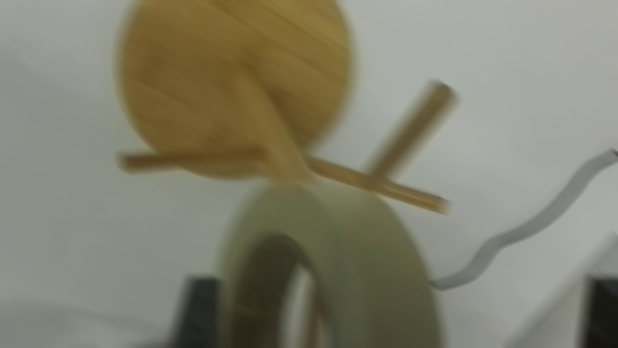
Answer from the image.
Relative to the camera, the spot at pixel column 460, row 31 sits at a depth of 20.0in.
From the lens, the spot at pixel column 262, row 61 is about 18.3in away.
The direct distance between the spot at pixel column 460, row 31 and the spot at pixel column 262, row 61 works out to 6.0in.
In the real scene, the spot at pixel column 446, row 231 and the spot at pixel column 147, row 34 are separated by 12.3in, point to point.
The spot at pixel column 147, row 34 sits 17.1in from the camera.
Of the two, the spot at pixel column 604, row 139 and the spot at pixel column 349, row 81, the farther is the spot at pixel column 604, row 139.
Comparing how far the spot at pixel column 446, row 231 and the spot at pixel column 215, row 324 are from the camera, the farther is the spot at pixel column 446, row 231.
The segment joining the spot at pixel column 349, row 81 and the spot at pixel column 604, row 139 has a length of 9.8in.
